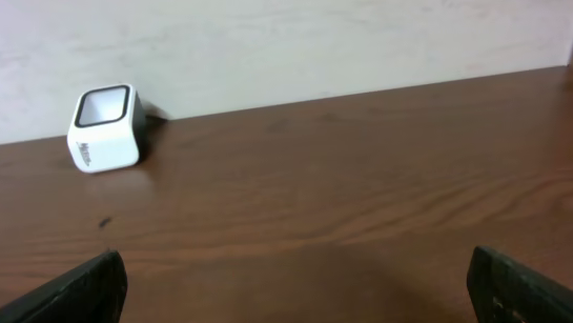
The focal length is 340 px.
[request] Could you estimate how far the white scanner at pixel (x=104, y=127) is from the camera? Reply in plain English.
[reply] The white scanner at pixel (x=104, y=127) sits about 46.5 cm away.
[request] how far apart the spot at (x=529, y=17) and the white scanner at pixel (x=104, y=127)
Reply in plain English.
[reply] It's about 68.8 cm.
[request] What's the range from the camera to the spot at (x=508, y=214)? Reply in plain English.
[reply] I'd estimate 32.3 cm.
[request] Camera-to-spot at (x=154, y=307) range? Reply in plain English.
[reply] 28.6 cm, roughly.
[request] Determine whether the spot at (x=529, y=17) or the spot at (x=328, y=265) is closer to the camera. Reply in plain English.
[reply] the spot at (x=328, y=265)
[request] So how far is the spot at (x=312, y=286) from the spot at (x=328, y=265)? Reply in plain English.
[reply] approx 2.5 cm
